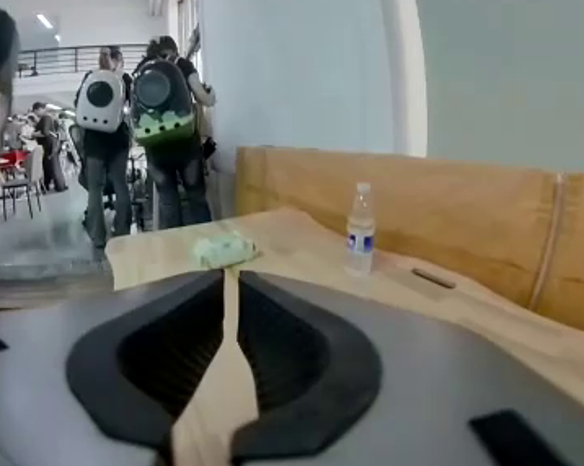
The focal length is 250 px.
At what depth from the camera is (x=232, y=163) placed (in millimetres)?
1975

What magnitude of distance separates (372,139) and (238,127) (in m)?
1.27

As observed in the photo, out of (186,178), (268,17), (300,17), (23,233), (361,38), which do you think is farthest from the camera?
(23,233)

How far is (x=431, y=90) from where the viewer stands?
72.8cm

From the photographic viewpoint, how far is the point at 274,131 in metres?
1.31

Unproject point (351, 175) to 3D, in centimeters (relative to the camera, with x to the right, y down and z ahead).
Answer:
(21.6, -19.7, 87.3)

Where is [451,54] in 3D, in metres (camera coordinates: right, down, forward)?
(0.557, -0.523, 0.624)

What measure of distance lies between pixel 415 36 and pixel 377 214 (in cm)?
62.3

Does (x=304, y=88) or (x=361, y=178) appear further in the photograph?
(x=304, y=88)

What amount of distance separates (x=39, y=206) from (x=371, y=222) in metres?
4.18

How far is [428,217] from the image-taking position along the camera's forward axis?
674mm

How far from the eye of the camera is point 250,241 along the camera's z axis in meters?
0.73

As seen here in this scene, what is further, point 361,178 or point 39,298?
point 39,298

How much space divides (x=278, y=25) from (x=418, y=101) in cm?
86.3

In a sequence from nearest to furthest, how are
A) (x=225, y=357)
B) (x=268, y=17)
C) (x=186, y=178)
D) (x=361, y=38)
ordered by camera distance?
(x=225, y=357)
(x=361, y=38)
(x=268, y=17)
(x=186, y=178)

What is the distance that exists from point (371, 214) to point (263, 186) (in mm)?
948

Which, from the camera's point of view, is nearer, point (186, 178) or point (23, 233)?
point (186, 178)

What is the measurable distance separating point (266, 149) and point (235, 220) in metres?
0.52

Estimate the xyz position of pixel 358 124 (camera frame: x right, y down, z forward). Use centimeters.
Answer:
(25.0, -37.2, 83.1)

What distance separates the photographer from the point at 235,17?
1336mm

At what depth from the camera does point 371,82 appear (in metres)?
0.72

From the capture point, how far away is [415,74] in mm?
694

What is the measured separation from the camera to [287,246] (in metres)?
0.83
